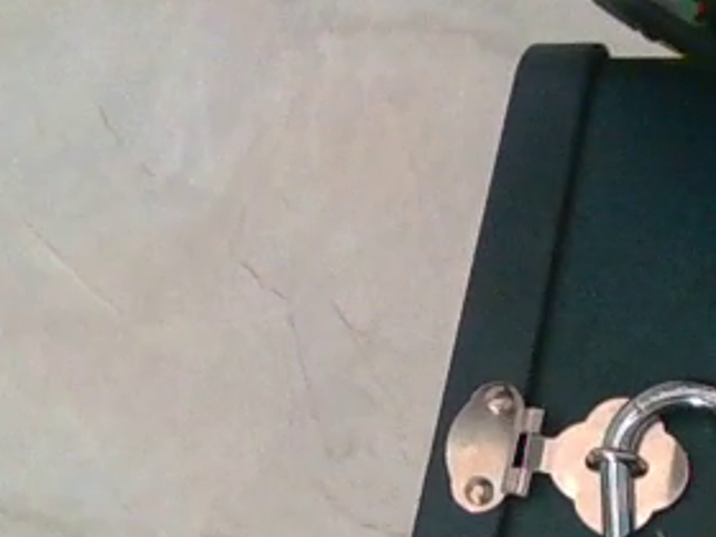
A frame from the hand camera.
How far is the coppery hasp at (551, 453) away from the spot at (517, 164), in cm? 5.8
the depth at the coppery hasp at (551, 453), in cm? 16.8
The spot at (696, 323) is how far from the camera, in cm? 17.0
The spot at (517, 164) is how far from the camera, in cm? 19.5
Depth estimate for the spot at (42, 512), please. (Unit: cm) 36.3
